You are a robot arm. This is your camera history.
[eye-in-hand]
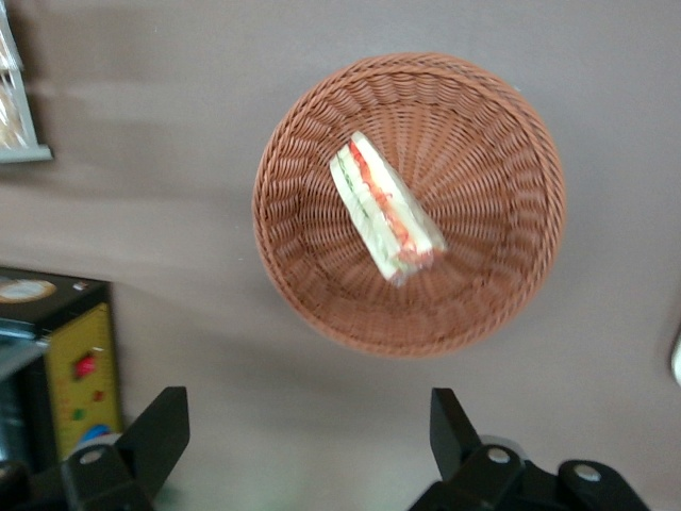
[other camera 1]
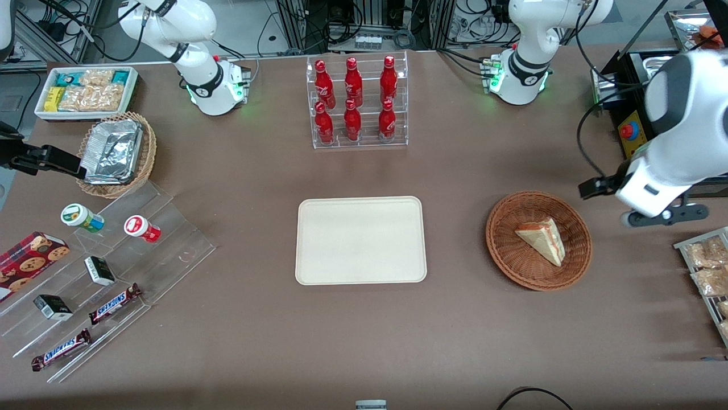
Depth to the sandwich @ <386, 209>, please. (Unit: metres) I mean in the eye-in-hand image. 0.352 m.
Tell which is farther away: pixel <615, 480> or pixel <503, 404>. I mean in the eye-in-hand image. Pixel <503, 404>.
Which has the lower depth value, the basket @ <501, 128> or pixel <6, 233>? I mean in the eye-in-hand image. The basket @ <501, 128>.
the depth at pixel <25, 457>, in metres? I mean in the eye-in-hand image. 0.448 m.
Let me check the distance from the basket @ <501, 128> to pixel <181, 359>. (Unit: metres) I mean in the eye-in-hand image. 0.468 m.
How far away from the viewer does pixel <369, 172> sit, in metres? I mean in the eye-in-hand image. 0.374 m.
